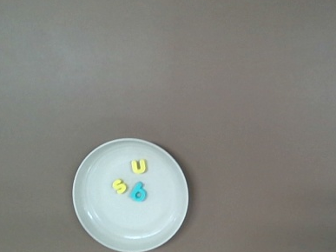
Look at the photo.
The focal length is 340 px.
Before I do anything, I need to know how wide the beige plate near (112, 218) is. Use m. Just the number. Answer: 0.200
